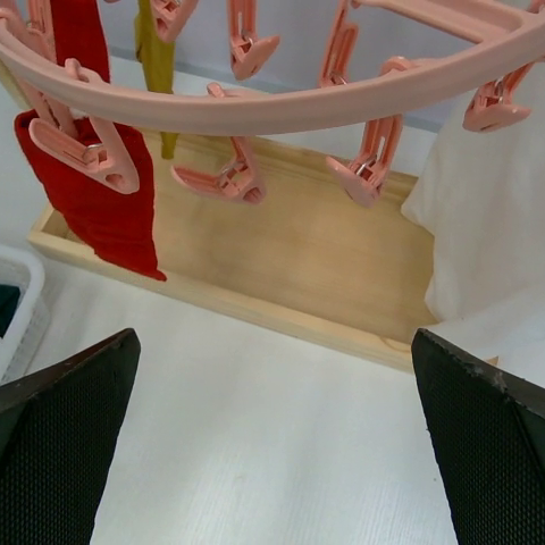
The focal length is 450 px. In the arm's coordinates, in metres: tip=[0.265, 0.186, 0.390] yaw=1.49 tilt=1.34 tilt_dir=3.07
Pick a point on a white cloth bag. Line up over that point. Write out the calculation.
White cloth bag: at (533, 207)
Where the gripper would land: (286, 451)
Offset right in the image ≈ 0.184 m
Offset up in the image ≈ 0.143 m
Image right, in the arm's axes = (cos(yaw), sin(yaw)) = (cos(1.49), sin(1.49)) = (0.081, 0.997)
Image up, in the arm's axes = (-sin(yaw), cos(yaw)) = (-0.997, 0.081)
Move = offset right · image right + offset up · image up = 0.184 · (0.081, 0.997) + 0.143 · (-0.997, 0.081) = (-0.128, 0.195) m
New position = tip + move = (0.265, 0.186) + (-0.128, 0.195) = (0.137, 0.381) m
Length of the move = √((-0.128)² + 0.195²) = 0.233 m
Lined up to begin with (within 0.02 m)? 0.233 ≥ 0.02, so no
